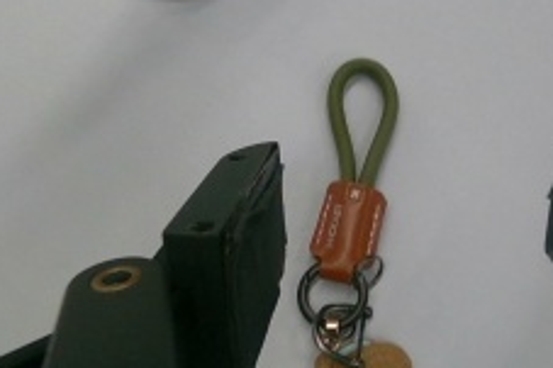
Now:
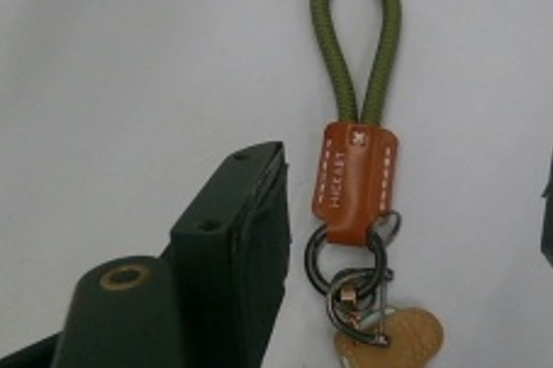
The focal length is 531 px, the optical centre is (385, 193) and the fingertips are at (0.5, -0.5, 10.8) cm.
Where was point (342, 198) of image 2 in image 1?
[336, 240]
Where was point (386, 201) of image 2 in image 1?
[372, 247]
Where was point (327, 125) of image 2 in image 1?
[330, 183]
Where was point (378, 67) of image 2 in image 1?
[377, 142]
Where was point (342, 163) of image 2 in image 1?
[340, 212]
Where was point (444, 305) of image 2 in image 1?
[415, 344]
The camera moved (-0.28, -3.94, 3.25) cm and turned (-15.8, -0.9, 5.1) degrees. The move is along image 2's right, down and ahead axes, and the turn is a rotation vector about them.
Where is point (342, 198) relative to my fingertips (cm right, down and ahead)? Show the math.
Same point in image 1: (336, 240)
Lens distortion: small
Without the rotation = (336, 240) rotated by (15.8, 0.9, -5.1) degrees = (342, 96)
Parallax in y = 96 − 198 = -102 px
Pixels from centre = 96 − 193 = -97 px
Depth = (focal length × move down − pixels from centre × move ahead) / parallax = (531 × (-3.94) − (-97) × 3.25) / (-102) = (-2092.14 − (-315.25)) / (-102) = -1776.89 / (-102) = 17.4 cm
Right of the camera = (x − centre x) × depth / focal length = (342 − 385) × 17.4 / 531 = -1.4 cm
Down from the camera = (y − centre y) × depth / focal length = (198 − 193) × 17.4 / 531 = 0.2 cm
Offset = (right, down, depth) − fingertips = (-1.4, 0.2, 17.4) − (0.5, -0.5, 10.8) = (-1.9, 0.7, 6.6) cm
Between the fingers? no
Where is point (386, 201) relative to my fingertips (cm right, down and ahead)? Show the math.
Same point in image 1: (372, 247)
Lens distortion: small
Without the rotation = (372, 247) rotated by (15.8, 0.9, -5.1) degrees = (379, 100)
Parallax in y = 100 − 201 = -101 px
Pixels from centre = 100 − 193 = -93 px
Depth = (focal length × move down − pixels from centre × move ahead) / parallax = (531 × (-3.94) − (-93) × 3.25) / (-101) = (-2092.14 − (-302.25)) / (-101) = -1789.89 / (-101) = 17.7 cm
Right of the camera = (x − centre x) × depth / focal length = (386 − 385) × 17.7 / 531 = 0.0 cm
Down from the camera = (y − centre y) × depth / focal length = (201 − 193) × 17.7 / 531 = 0.3 cm
Offset = (right, down, depth) − fingertips = (0.0, 0.3, 17.7) − (0.5, -0.5, 10.8) = (-0.5, 0.8, 6.9) cm
Between the fingers? no
